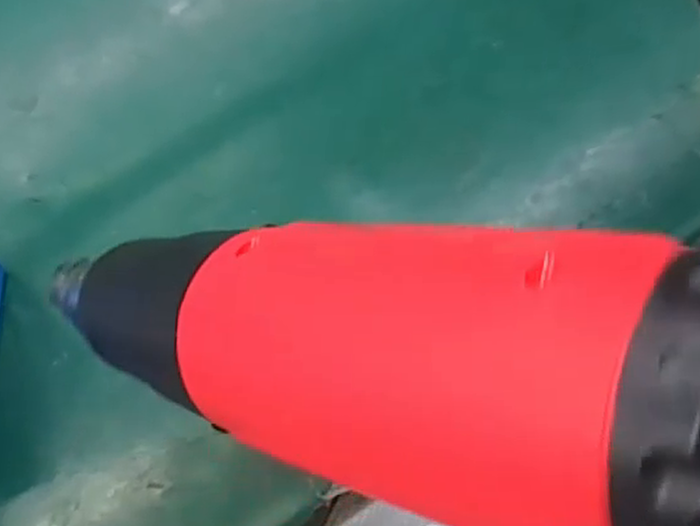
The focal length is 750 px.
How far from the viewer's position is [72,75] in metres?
0.536

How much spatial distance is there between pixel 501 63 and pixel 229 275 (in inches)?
14.31

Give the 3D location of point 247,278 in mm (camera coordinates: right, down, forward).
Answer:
(-29, 4, 214)

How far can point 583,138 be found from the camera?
52.0 cm

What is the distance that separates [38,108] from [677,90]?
1.467 feet

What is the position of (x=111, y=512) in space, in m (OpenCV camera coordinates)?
(-0.143, 0.149, 0.448)

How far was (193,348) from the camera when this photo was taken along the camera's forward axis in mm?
218

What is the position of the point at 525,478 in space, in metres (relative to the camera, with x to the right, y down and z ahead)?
(0.038, 0.047, 0.165)

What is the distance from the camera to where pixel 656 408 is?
0.419ft

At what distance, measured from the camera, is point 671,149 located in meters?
0.521

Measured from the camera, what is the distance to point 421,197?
20.05 inches

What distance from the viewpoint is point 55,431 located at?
45.6 centimetres

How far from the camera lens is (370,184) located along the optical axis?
0.514 m

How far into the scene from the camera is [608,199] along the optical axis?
1.672 feet
